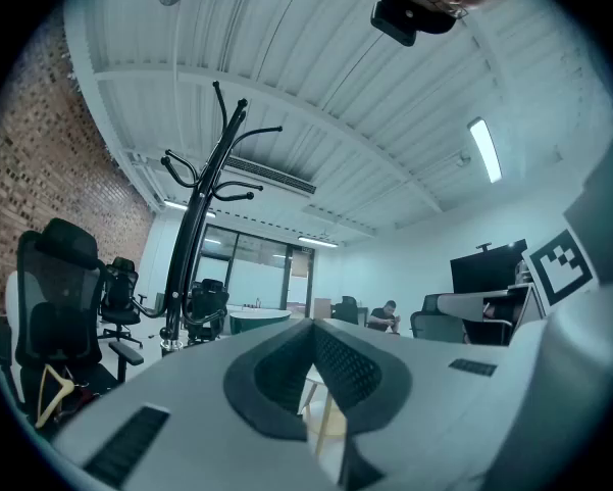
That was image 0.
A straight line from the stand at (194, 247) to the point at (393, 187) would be 3.9 m long.
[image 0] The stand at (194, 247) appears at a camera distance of 0.5 m.
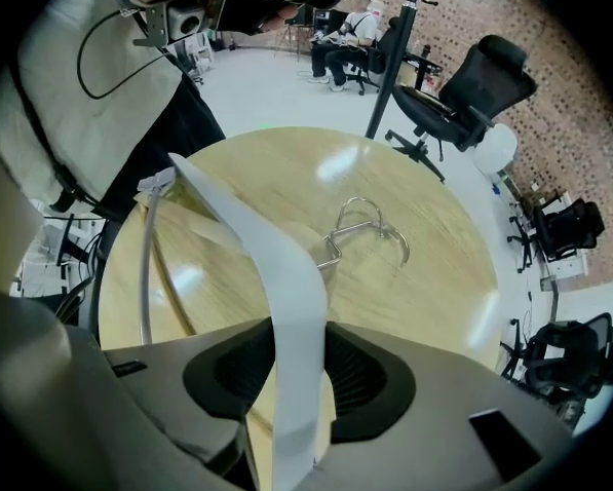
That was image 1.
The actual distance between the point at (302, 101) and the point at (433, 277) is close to 2.8 m.
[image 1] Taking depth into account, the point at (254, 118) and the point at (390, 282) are 2.5 m apart.
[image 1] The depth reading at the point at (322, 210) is 0.3 m.
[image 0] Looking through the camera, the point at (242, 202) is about 4.5 m away.
